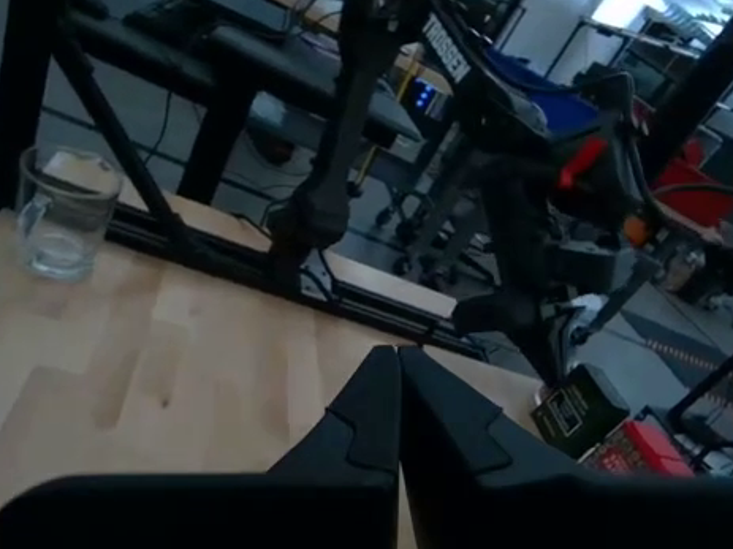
Prompt: The spot at column 144, row 70 — depth?
A) 94.9 cm
B) 44.1 cm
Response: A)

Prompt: camera to the spot at column 516, row 133 distance pls
A) 44.9 cm
B) 87.4 cm
Response: A)

Prompt: Say the depth of the spot at column 217, row 375.
A) 57.5 cm
B) 26.9 cm
C) 12.6 cm
Response: A)

